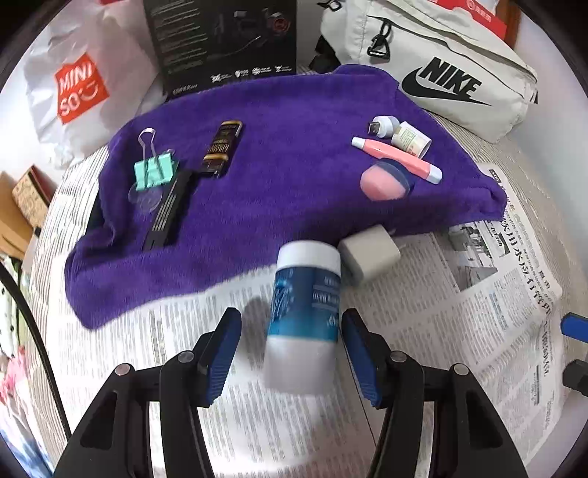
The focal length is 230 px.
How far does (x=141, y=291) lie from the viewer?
123 millimetres

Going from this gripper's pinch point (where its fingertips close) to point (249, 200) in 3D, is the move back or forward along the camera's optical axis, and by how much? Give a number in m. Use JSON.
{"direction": "forward", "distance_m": 0.031}

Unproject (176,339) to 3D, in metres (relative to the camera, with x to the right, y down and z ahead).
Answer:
(-0.073, 0.054, 0.125)

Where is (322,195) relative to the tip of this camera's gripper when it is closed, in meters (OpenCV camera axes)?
(0.024, -0.079, 0.032)

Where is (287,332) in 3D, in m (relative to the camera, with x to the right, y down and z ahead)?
(-0.001, 0.034, 0.097)

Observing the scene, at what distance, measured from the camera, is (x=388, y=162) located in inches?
5.98

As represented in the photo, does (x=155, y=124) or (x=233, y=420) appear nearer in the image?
(x=233, y=420)

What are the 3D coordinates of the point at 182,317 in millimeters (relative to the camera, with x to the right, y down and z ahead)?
(-70, 40, 131)

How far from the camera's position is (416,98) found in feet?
0.744

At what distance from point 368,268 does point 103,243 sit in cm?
18.3

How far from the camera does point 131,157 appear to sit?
0.175 meters

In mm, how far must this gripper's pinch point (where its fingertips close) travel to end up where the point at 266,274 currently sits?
29

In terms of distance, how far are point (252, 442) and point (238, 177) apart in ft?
0.618

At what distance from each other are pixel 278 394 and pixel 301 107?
270 mm

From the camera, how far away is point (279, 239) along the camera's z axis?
117 millimetres

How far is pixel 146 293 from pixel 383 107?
11.69 inches

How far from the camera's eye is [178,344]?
0.124 m

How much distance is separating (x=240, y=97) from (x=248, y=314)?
0.229 metres

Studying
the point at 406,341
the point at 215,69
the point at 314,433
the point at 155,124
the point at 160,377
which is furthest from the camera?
the point at 215,69

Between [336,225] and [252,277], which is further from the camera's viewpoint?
[252,277]

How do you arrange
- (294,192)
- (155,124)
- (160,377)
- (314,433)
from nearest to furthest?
(160,377) < (314,433) < (294,192) < (155,124)

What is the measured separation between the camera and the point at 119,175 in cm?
15.7

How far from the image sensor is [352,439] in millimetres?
94

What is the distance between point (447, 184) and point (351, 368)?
0.584 ft

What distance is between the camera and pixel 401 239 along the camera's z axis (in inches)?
5.95

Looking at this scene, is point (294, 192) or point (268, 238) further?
point (294, 192)

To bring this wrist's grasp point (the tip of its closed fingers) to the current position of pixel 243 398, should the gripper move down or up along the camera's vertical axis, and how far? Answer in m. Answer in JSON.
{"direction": "down", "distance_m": 0.047}
